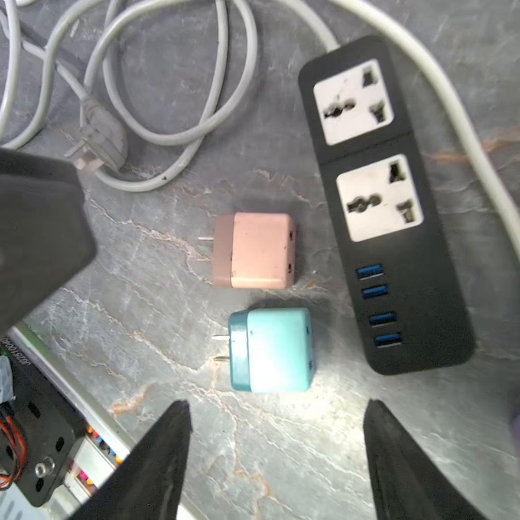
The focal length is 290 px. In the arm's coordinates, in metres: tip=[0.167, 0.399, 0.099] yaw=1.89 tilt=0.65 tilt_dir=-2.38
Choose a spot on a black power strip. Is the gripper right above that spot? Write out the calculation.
Black power strip: pixel (411, 316)
Going straight down, the gripper lands at: (309, 365)
Error right in the picture ~ 0.050 m
Error up in the picture ~ 0.024 m
Picture right, in the arm's axes = (cos(yaw), sin(yaw)) = (cos(1.89), sin(1.89)) = (-0.314, 0.949)
Picture up, in the arm's axes = (-sin(yaw), cos(yaw)) = (-0.949, -0.314)
Move = error right * picture right + error up * picture up = 0.050 * (-0.314, 0.949) + 0.024 * (-0.949, -0.314) = (-0.038, 0.040) m
New position = tip + move = (0.167, 0.399) + (-0.038, 0.040) = (0.129, 0.439) m
Distance to move = sqrt((-0.038)**2 + 0.040**2) = 0.055 m
Lined up (within 0.02 m)? 0.055 >= 0.02, so no
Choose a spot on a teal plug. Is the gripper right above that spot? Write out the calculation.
Teal plug: pixel (270, 334)
Going straight down, the gripper lands at: (309, 365)
Error right in the picture ~ -0.021 m
Error up in the picture ~ 0.014 m
Picture right, in the arm's axes = (cos(yaw), sin(yaw)) = (cos(1.89), sin(1.89)) = (-0.314, 0.949)
Picture up, in the arm's axes = (-sin(yaw), cos(yaw)) = (-0.949, -0.314)
Move = error right * picture right + error up * picture up = -0.021 * (-0.314, 0.949) + 0.014 * (-0.949, -0.314) = (-0.007, -0.024) m
New position = tip + move = (0.167, 0.399) + (-0.007, -0.024) = (0.160, 0.375) m
Distance to move = sqrt((-0.007)**2 + (-0.024)**2) = 0.025 m
Lined up (within 0.02 m)? 0.025 >= 0.02, so no
